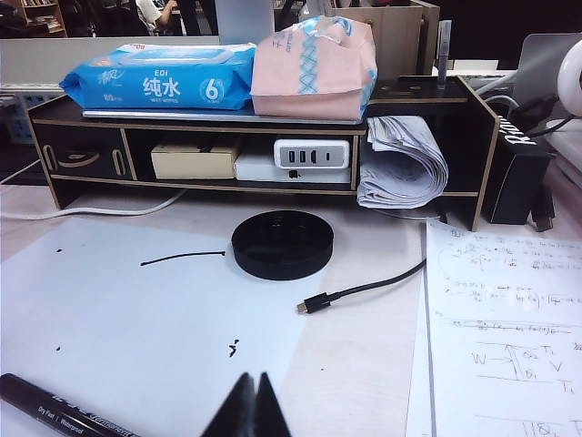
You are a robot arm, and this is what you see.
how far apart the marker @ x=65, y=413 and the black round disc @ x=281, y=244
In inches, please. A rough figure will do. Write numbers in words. nine inches
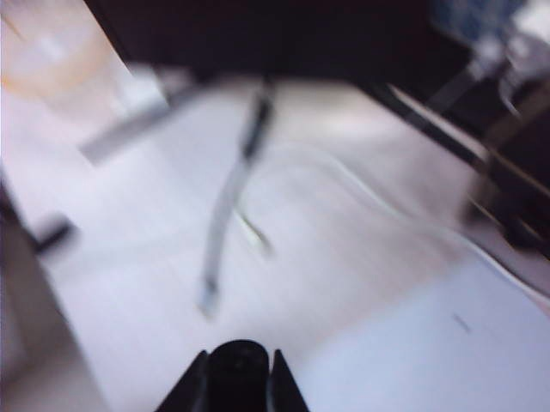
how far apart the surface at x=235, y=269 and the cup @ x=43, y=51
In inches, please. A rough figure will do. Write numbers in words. seventeen inches
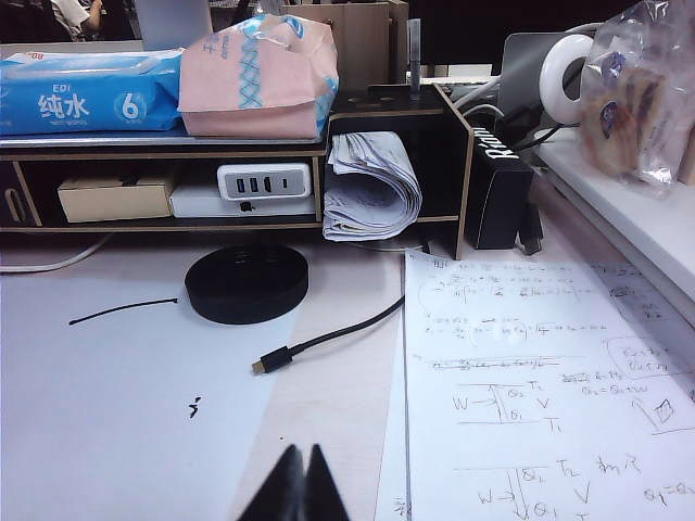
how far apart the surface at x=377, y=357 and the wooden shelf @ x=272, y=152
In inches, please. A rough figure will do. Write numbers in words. seven inches
